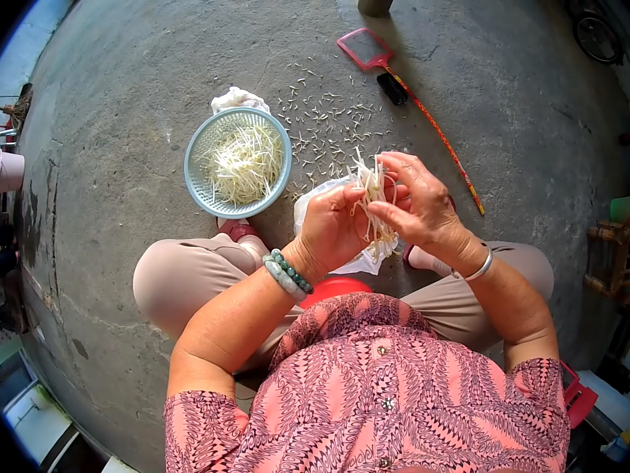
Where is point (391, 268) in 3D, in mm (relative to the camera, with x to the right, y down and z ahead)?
(231, 99, 708)

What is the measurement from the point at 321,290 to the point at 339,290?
49mm

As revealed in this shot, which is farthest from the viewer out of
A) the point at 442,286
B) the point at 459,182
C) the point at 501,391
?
the point at 459,182

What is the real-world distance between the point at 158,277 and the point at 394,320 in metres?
0.34

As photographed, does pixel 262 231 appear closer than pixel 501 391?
No

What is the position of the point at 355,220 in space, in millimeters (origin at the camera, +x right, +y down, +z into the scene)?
(49, -20, 295)

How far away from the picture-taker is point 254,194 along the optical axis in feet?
2.09

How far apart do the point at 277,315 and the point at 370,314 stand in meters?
0.14

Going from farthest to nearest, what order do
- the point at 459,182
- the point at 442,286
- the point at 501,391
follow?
the point at 459,182, the point at 442,286, the point at 501,391

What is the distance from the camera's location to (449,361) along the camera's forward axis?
21.0cm

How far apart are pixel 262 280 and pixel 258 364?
16.9 centimetres

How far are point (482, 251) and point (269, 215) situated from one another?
0.57 meters

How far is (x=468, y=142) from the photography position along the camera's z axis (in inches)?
25.60

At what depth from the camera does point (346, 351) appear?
24.3cm

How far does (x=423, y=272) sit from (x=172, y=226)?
2.742ft

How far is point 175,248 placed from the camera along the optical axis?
27.8 centimetres

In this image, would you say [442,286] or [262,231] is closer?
[442,286]

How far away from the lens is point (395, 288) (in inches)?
28.55

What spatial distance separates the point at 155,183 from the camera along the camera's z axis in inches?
27.27

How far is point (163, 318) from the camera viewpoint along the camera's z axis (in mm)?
247

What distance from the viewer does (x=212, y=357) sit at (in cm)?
22.7

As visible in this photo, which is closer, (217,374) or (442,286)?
(217,374)

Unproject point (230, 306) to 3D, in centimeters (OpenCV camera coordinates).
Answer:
(-9.5, 7.8, 25.0)
